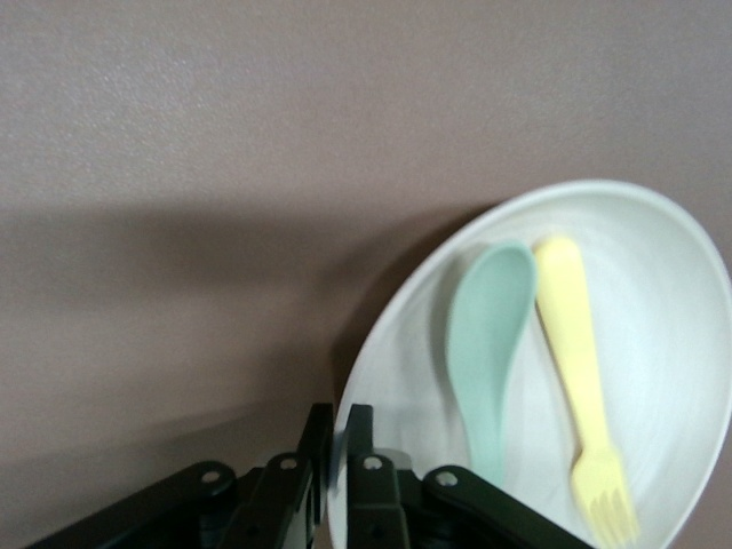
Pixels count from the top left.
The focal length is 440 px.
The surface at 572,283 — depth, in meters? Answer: Close to 0.182 meters.
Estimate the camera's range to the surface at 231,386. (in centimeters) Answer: The camera is 15.3 centimeters from the surface at 231,386.
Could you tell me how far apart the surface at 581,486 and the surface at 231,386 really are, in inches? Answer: 6.6 inches or so.
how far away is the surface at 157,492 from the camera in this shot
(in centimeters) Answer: 10.4 centimeters or so.
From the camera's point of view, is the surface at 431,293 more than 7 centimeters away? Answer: yes
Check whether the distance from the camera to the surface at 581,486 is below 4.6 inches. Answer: no
